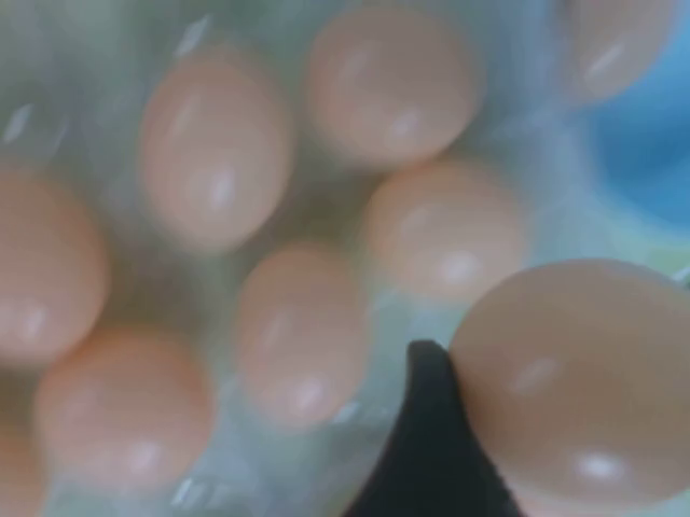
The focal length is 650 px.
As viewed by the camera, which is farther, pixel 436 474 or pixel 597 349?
pixel 597 349

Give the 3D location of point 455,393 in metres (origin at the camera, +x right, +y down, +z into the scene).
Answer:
(0.017, 0.018, 0.093)

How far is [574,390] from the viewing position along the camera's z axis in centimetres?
9.7

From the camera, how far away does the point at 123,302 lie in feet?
0.653

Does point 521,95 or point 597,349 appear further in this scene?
point 521,95

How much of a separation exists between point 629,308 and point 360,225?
0.364 feet

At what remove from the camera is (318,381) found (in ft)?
0.631

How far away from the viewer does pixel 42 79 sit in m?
0.189

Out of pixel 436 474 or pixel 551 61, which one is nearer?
pixel 436 474

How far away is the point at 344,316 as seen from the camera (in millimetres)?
199

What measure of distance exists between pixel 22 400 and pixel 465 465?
0.169 meters

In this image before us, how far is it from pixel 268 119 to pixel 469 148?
0.204 feet

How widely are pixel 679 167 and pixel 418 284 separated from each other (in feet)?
0.298

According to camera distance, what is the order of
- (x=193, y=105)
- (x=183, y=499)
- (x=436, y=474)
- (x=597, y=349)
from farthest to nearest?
(x=183, y=499) → (x=193, y=105) → (x=597, y=349) → (x=436, y=474)

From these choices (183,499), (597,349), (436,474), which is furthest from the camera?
(183,499)

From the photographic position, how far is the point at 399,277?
0.666ft

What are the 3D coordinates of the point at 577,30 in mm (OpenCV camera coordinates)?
(72, -70, 195)

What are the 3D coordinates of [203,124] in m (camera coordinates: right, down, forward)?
(-0.036, -0.038, 0.175)

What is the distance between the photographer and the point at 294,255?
195 mm

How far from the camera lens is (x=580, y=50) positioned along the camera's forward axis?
7.56 inches

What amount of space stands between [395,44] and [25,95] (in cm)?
10.6

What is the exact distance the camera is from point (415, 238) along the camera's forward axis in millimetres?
194

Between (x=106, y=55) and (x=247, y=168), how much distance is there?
0.182ft
